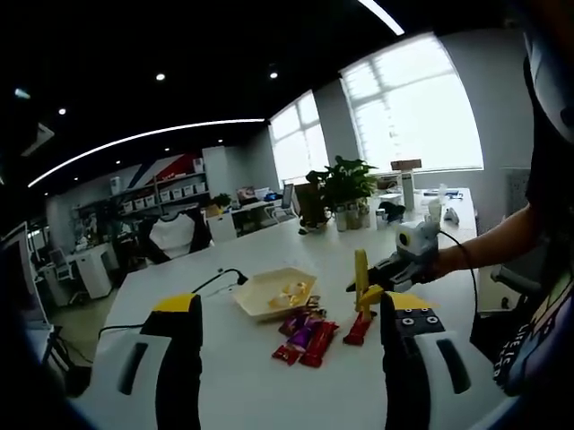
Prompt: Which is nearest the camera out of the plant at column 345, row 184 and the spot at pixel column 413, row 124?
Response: plant at column 345, row 184

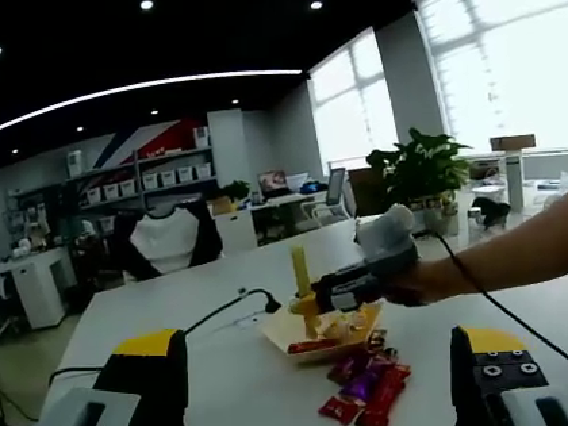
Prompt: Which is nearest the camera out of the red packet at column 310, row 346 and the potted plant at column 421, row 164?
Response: red packet

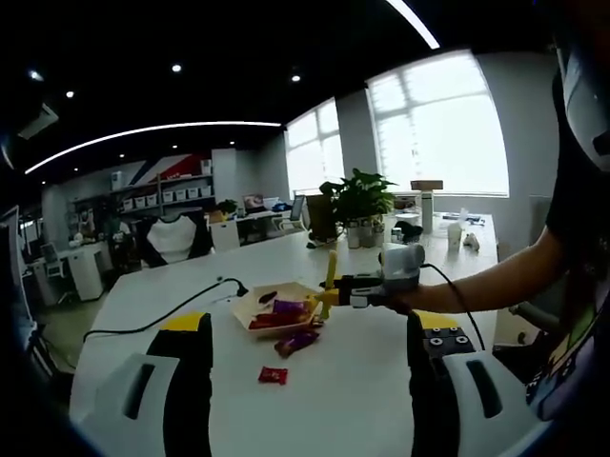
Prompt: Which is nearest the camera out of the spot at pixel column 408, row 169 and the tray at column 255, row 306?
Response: tray at column 255, row 306

